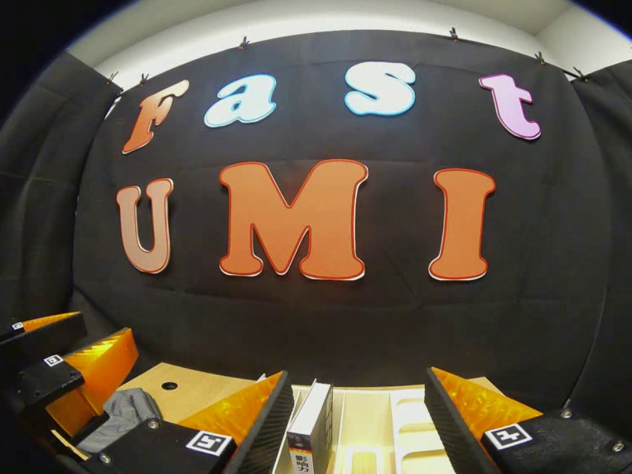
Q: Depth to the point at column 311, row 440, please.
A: 22.2 cm.
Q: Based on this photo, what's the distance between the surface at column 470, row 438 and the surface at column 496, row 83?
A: 96.4 cm.
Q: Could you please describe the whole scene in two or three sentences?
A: A wide-angle view shows a dark curtain backdrop with large cut-out letters spelling "Fast UMI" in orange, light blue, white and purple tones. Below it is a light wooden-looking surface with a pale, compartmented tray and a small white box. Orange and black gripper fingers with square printed markers are visible along the bottom, with another similar pair at the lower left beside some grey cloth.
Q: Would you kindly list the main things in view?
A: Black curtain, cut-out letters, gripper fingers, square markers, white box, pale tray, grey cloth, tabletop
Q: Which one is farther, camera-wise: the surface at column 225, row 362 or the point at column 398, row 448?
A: The surface at column 225, row 362.
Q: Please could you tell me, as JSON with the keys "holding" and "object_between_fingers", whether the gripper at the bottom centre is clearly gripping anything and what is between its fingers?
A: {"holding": false, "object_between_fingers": "small white box with dark printing, in or by a pale tray"}
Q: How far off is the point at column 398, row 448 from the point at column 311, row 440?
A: 14.8 cm.
